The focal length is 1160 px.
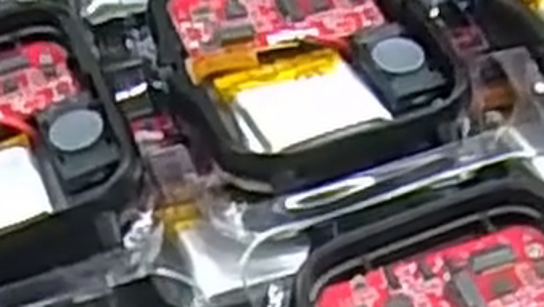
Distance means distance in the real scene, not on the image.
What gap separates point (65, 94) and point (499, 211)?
6.2 cm

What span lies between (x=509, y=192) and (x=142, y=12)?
6.0cm

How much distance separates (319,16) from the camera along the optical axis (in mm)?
171

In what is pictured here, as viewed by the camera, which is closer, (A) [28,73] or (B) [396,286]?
(B) [396,286]

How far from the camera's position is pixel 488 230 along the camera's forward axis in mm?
143

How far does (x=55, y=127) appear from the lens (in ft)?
0.504

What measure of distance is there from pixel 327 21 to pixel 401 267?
4.6cm

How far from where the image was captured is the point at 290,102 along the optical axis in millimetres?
160

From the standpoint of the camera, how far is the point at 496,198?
0.144 metres

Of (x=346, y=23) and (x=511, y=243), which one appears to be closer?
(x=511, y=243)

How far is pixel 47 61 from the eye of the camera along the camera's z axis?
0.544 feet

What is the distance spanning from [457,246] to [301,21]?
4.5cm

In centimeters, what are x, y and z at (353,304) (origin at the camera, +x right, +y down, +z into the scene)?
(1.0, 1.8, 13.6)

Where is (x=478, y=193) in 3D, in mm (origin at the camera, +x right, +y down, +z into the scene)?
(26, 5, 144)

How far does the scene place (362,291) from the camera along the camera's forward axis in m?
0.137

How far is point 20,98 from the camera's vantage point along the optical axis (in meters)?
0.161

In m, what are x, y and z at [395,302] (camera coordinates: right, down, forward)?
(0.015, 0.018, 0.136)

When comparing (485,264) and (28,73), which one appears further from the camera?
(28,73)

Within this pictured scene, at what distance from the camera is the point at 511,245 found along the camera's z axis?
141 millimetres
